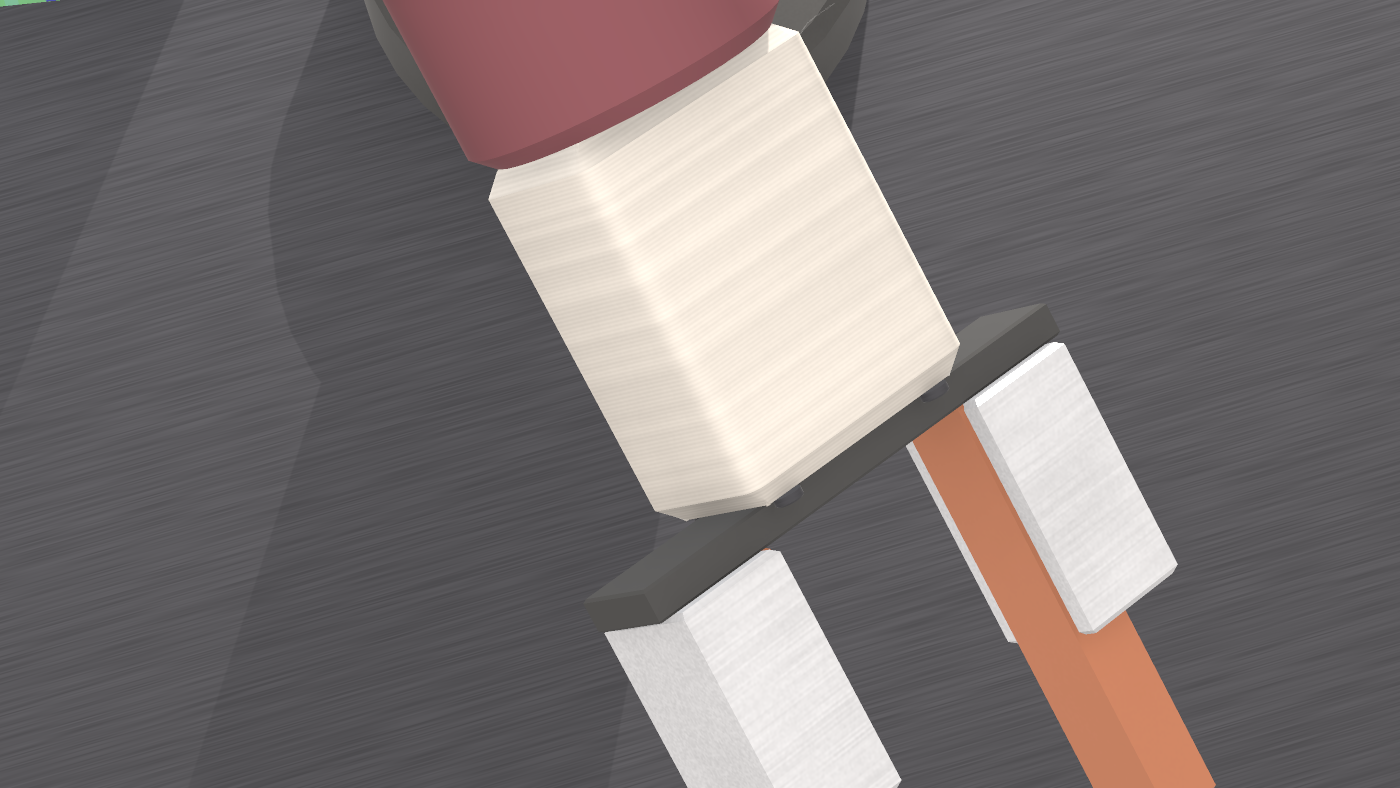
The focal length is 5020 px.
<question>Camera distance of the point at (226, 27)? I need it in m.</question>
<answer>1.29 m.</answer>
<question>Can you tell how far the point at (43, 530) is from the camera? I need it in m.</question>
<answer>1.24 m.</answer>
<question>Find the distance between the point at (399, 64) and the camera. I need it in m.</question>
<answer>1.27 m.</answer>
